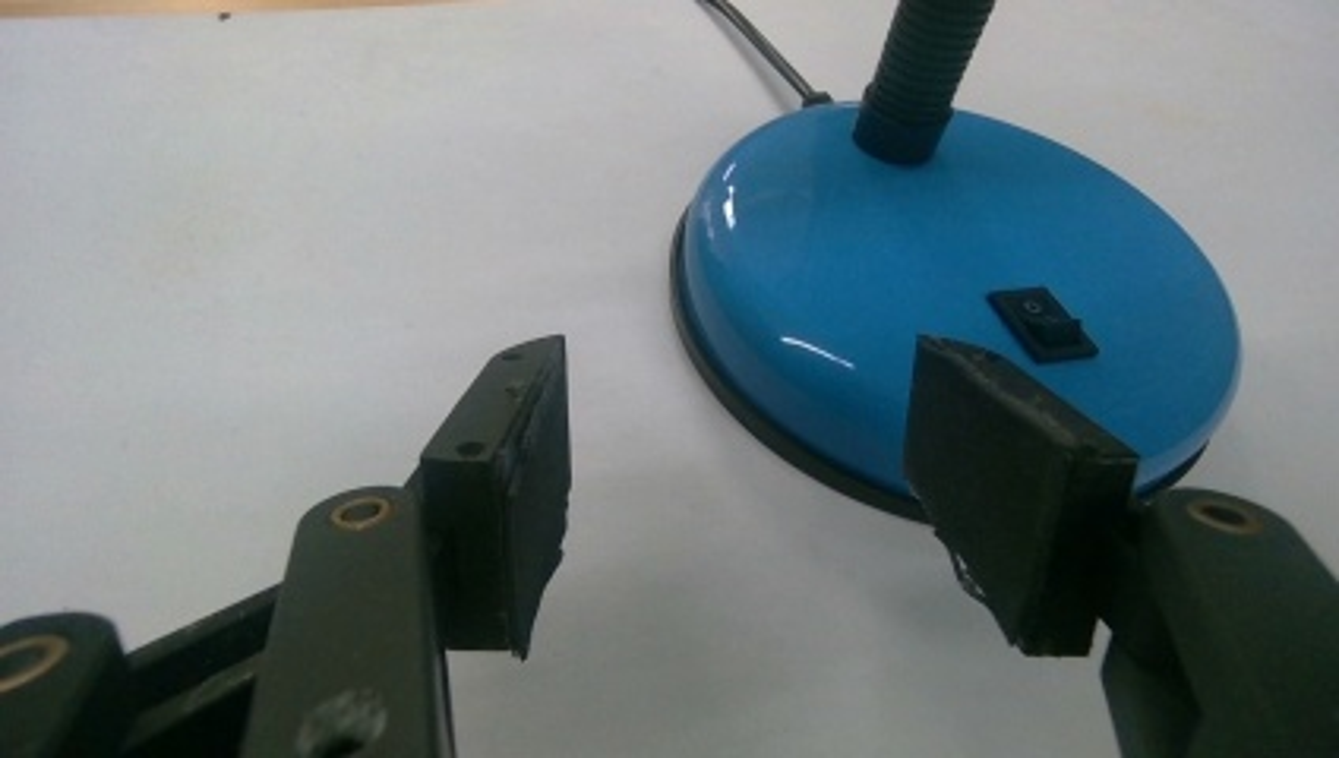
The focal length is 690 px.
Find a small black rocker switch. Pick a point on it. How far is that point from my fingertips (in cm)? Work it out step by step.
Where the fingertips would meet: at (730, 391), depth ≈ 11.2 cm
Small black rocker switch: at (1040, 320), depth ≈ 14.9 cm
Forward = object depth - fingertip depth = 14.9 - 11.2 = 3.7 cm
Right of the fingertips ≈ 7.1 cm
Down from the fingertips ≈ -1.5 cm
Straight-line distance = sqrt(forward^2 + right^2 + down^2) = sqrt(3.7^2 + 7.1^2 + (-1.5)^2) = 8.1 cm
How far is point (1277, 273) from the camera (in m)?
0.214
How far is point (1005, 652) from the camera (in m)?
0.130
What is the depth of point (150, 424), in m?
0.144
